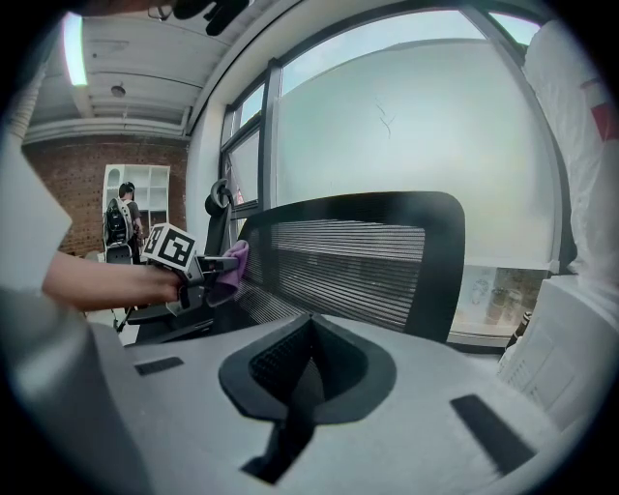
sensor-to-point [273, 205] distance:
106.5 cm
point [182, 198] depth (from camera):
199.3 cm
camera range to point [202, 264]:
25.3 cm
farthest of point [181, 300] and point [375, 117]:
point [375, 117]
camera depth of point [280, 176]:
103.3 cm
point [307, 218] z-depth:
26.9 cm
